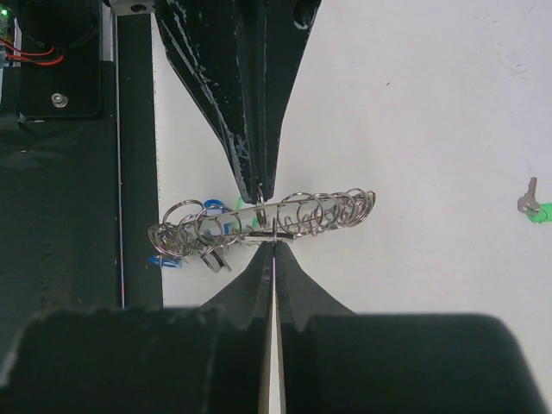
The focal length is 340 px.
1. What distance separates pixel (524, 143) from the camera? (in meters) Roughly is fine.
approximately 0.42 m
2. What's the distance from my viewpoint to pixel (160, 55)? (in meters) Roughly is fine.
approximately 0.36 m
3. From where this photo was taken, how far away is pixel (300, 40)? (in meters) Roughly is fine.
approximately 0.11 m
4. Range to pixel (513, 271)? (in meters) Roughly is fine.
approximately 0.38 m
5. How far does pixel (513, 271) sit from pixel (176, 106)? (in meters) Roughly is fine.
approximately 0.42 m
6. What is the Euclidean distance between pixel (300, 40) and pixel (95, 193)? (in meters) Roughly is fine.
approximately 0.27 m
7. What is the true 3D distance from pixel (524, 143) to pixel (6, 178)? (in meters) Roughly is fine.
approximately 0.58 m
